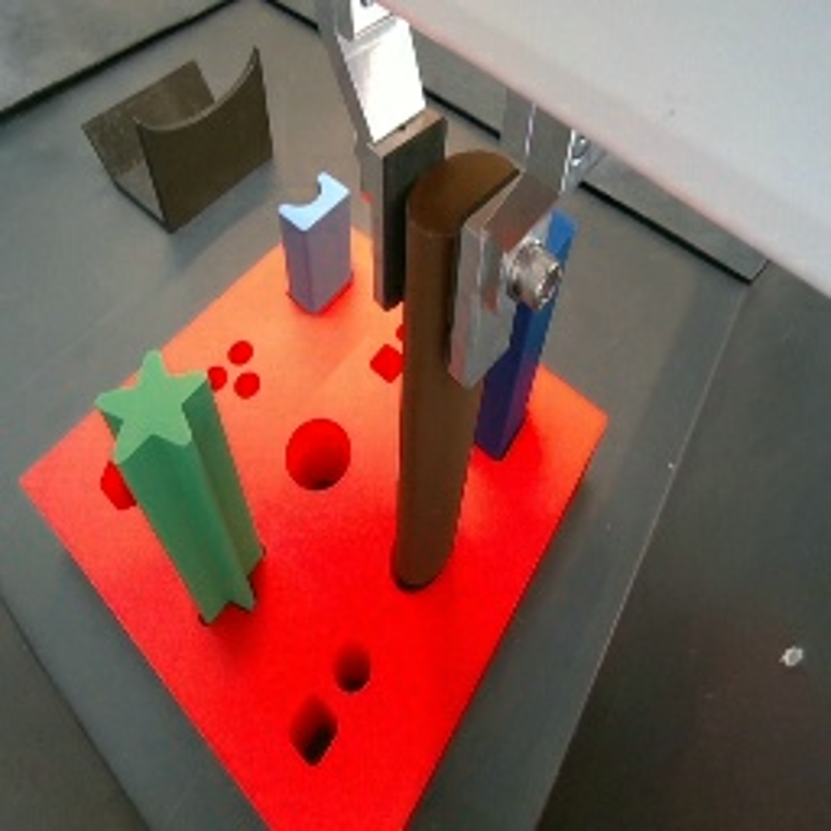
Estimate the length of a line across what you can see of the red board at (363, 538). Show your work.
True size ≈ 22.7 cm
Edges: (181, 336), (483, 672)
Apparent size = √((483 - 181)² + (672 - 336)²) = 452 px
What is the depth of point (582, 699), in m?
0.272
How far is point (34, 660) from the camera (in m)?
0.263
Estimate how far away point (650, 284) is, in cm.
42.5
